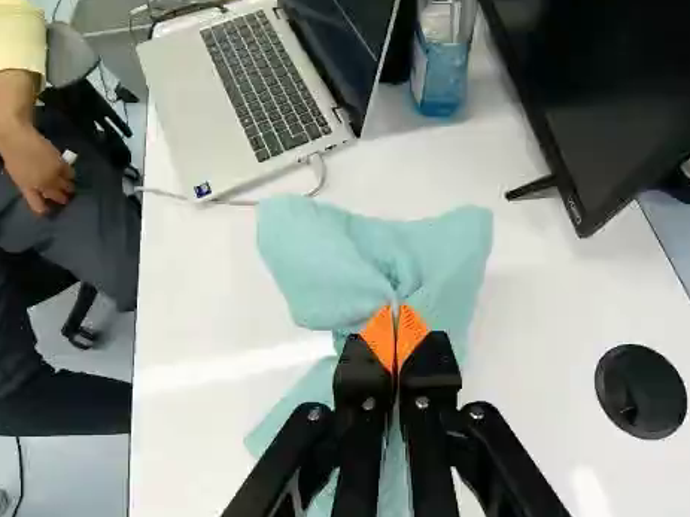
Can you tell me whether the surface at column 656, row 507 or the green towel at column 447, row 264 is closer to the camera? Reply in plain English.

Of the surface at column 656, row 507 and the green towel at column 447, row 264, the lower depth value goes to the green towel at column 447, row 264.

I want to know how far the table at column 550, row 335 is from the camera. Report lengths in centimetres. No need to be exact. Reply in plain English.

As far as I can tell, the table at column 550, row 335 is 35 cm from the camera.

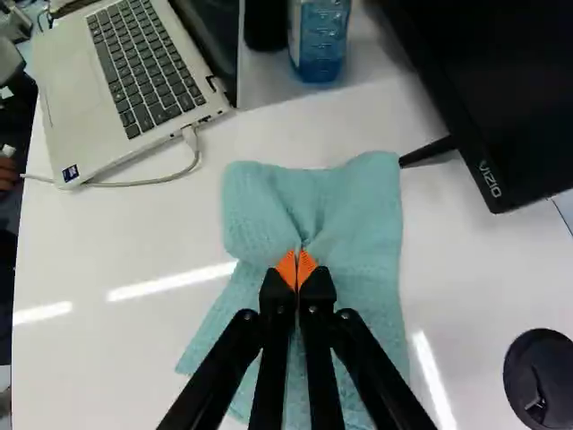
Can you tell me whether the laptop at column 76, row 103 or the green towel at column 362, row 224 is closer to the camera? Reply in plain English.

Of the laptop at column 76, row 103 and the green towel at column 362, row 224, the lower depth value goes to the green towel.

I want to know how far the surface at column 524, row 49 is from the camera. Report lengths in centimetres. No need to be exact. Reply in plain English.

As far as I can tell, the surface at column 524, row 49 is 13 cm from the camera.

